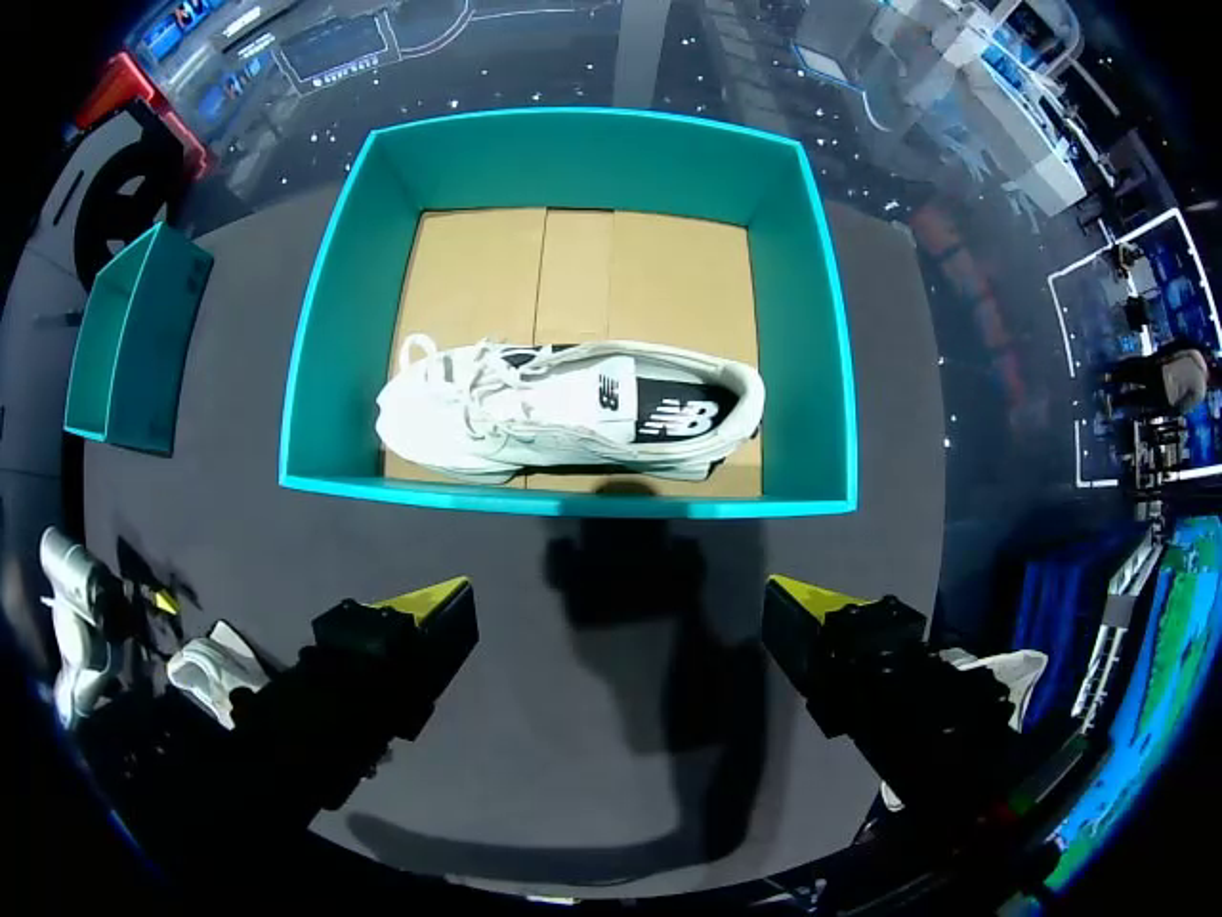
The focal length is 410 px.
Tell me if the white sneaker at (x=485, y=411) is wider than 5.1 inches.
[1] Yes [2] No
[2] No
